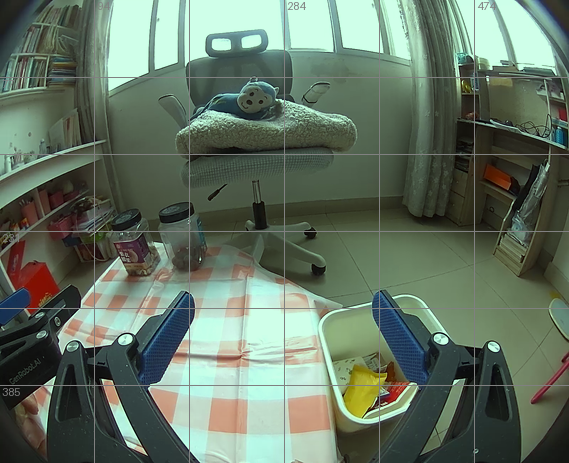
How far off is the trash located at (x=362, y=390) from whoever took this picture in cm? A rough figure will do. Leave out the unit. 33
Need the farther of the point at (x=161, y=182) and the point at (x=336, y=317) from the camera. point at (x=161, y=182)
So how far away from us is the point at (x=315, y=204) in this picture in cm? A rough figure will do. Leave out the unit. 143
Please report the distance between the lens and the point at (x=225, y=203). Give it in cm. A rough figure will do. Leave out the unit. 139
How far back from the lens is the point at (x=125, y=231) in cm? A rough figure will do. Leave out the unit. 45
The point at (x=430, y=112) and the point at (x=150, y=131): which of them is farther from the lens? point at (x=150, y=131)
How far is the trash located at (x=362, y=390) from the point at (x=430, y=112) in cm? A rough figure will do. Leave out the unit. 133
